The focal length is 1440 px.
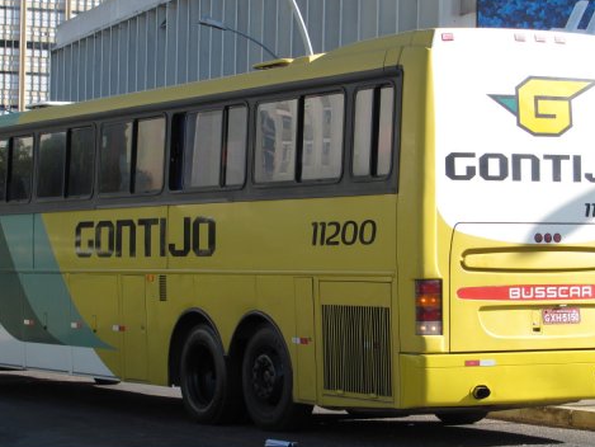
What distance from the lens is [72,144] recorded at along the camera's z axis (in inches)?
645

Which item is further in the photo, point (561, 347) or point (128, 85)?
point (128, 85)

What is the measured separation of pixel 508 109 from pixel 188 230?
3871 mm

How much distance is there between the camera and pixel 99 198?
51.7 ft

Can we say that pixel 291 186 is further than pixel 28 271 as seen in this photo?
No

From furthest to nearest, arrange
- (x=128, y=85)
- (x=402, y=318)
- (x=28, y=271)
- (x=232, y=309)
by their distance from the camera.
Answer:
(x=128, y=85) > (x=28, y=271) > (x=232, y=309) > (x=402, y=318)

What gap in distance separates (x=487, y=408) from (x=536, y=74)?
2.86 metres

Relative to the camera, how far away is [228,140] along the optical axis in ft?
45.6

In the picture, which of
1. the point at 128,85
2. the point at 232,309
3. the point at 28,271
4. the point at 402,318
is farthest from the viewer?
the point at 128,85

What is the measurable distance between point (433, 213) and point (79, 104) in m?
6.19

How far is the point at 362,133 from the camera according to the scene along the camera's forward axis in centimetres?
1218

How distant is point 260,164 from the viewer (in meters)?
13.4

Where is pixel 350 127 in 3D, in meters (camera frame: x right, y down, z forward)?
(0.46, -0.82, 12.34)

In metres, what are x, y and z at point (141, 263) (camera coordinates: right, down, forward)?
(-1.64, 0.42, 15.10)

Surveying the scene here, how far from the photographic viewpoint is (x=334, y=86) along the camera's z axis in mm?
12550

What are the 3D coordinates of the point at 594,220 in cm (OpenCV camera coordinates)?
(249, -3, 1210)

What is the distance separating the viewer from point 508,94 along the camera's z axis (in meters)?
11.9

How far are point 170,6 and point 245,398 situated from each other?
49.7m

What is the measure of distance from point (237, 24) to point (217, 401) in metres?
41.6

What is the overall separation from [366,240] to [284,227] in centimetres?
121

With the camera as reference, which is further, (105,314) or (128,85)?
(128,85)

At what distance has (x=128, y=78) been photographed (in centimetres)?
6644

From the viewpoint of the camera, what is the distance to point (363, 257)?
39.2 feet
